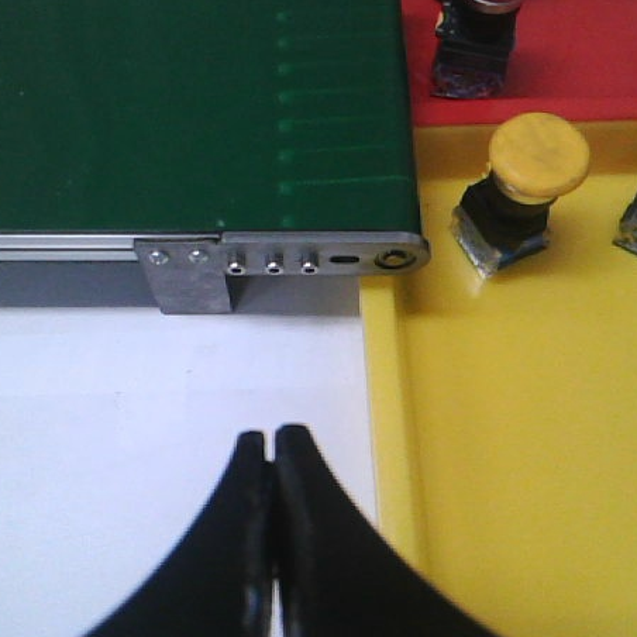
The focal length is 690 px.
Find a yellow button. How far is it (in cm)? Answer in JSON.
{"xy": [540, 154], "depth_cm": 26.5}
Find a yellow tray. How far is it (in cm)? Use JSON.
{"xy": [546, 393], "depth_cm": 30.3}
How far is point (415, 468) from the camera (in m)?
0.276
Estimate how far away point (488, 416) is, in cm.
30.0
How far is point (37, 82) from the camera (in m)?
0.300
